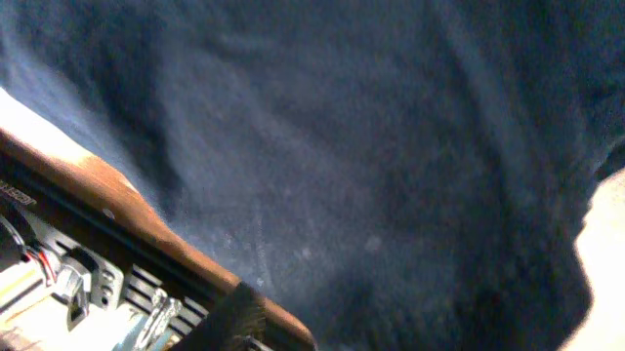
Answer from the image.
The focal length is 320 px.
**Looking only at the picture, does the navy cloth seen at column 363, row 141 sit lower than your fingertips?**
no

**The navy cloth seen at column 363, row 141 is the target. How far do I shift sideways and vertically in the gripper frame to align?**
right by 0.024 meters, then up by 0.026 meters

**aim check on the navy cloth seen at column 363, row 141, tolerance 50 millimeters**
yes

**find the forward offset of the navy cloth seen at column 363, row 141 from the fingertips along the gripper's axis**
0.061 meters

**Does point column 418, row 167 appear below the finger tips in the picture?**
no

